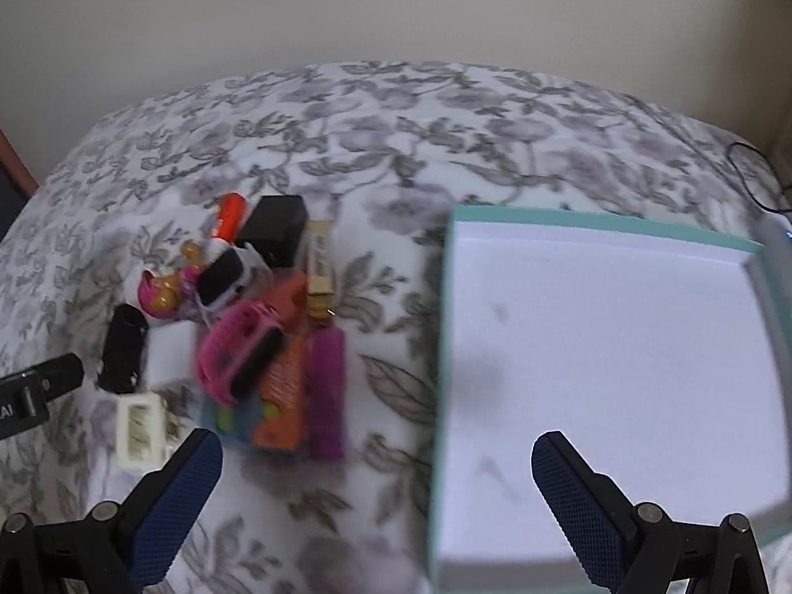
Is a rightward sweep from the image centre the one that risks meeting the black toy car located at (123, 347)?
no
Which side of the gold bar located at (320, 271) is the midpoint between the gold bar located at (320, 271) and the black toy car located at (123, 347), right or left?
left
If the image is covered over from the bottom upward, is the orange-capped tube located at (231, 210) hidden before the black toy car located at (123, 347)?
no
